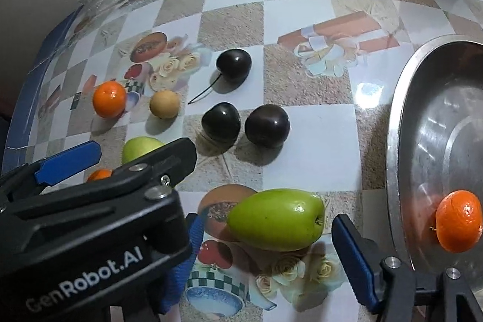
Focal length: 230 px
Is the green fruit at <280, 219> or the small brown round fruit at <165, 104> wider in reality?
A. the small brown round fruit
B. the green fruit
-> B. the green fruit
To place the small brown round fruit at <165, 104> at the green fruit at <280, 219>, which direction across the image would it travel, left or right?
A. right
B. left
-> A. right
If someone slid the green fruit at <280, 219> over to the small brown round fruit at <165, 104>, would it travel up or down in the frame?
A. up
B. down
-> A. up
